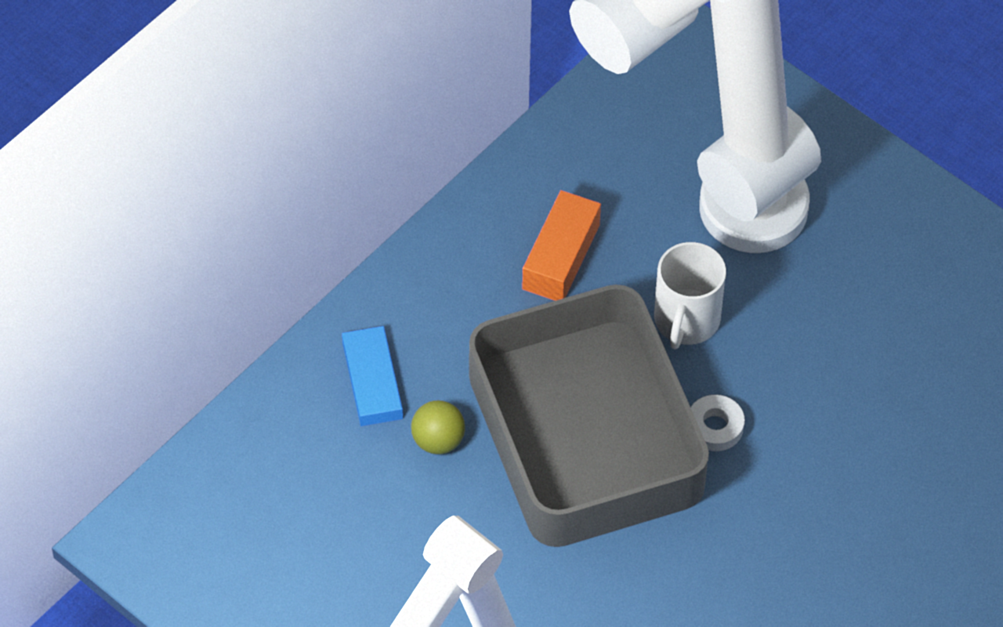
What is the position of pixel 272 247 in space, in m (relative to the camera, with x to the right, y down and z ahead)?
(-0.317, -0.092, 4.933)

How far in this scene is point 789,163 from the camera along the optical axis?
4.479 metres

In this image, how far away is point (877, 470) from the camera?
14.432 ft

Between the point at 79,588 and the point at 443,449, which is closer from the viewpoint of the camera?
the point at 443,449

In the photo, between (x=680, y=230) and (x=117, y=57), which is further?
(x=680, y=230)

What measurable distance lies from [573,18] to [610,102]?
360 mm

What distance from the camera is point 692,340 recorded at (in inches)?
176.73

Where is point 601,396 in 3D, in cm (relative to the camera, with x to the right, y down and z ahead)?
(12.5, 10.3, 445.0)

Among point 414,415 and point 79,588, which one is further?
point 79,588

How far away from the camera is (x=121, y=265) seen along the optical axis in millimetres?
4610

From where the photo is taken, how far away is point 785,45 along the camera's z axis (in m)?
5.603

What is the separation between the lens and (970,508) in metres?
4.371

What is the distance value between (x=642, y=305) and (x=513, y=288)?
19.4 cm

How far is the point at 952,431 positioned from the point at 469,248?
25.92 inches

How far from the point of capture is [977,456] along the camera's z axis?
14.472ft

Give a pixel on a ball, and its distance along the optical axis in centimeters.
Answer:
(438, 427), 435.5 centimeters

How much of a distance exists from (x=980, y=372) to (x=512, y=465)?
61.5 cm

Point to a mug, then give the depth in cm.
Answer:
(689, 293), 453.3 cm

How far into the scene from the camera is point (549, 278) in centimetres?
449.3
